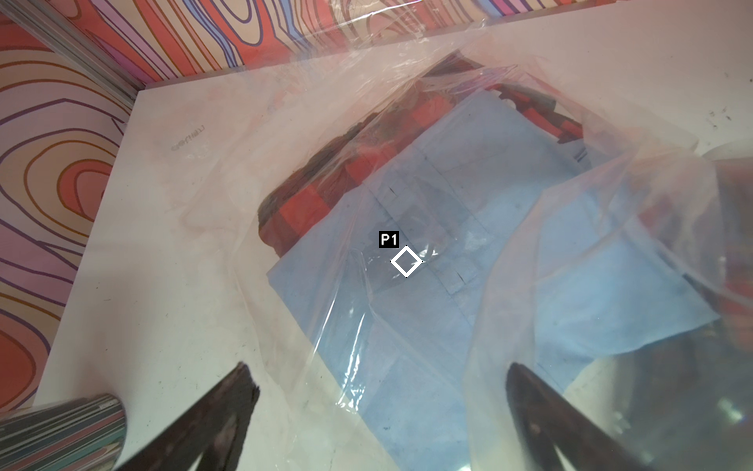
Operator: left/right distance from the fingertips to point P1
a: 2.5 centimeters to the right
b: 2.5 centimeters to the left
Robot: a: 2.5 centimeters to the right
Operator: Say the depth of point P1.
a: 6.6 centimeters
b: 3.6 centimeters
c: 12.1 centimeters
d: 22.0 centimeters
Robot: d: 22.0 centimeters
